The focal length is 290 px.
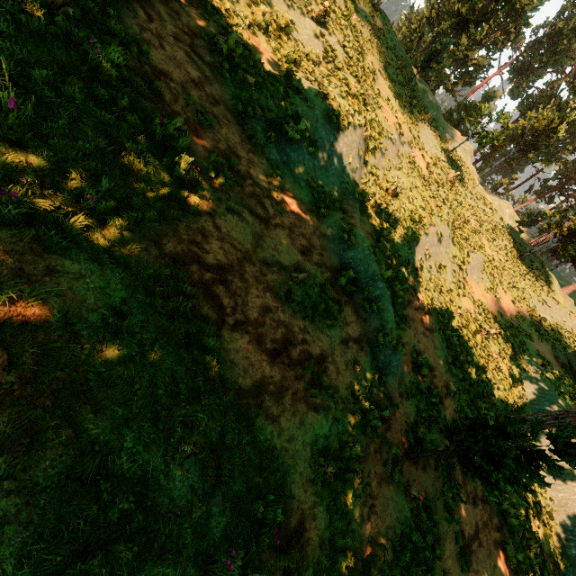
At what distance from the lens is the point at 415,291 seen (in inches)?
507

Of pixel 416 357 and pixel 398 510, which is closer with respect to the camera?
pixel 398 510

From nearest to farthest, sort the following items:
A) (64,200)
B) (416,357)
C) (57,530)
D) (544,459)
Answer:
(57,530), (64,200), (544,459), (416,357)

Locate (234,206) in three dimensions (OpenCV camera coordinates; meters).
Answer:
(-1.11, -1.69, 5.97)

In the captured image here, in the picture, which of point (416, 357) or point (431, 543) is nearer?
point (431, 543)

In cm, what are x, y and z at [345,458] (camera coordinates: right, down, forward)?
(114, 340, 574)

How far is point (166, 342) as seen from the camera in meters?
3.57

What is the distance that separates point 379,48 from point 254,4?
15938mm

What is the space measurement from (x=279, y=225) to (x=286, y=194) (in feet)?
4.98

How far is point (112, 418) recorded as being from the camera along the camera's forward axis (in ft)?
8.87

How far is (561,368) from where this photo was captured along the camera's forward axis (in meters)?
19.0

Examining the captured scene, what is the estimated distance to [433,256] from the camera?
49.3 feet

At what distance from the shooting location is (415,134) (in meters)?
21.1

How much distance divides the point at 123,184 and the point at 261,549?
5338 millimetres

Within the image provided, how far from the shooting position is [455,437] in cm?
636

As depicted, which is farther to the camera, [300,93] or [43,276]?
[300,93]

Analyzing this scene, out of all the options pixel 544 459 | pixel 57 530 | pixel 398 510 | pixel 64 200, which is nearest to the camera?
pixel 57 530

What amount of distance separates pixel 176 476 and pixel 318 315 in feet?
14.3

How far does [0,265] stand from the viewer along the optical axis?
252 centimetres

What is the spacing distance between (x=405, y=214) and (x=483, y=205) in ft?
66.4

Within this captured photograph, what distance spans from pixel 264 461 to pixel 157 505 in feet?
5.72

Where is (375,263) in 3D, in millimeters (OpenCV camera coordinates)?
(2749, -775, 9023)

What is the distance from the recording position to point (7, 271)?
2.54 metres
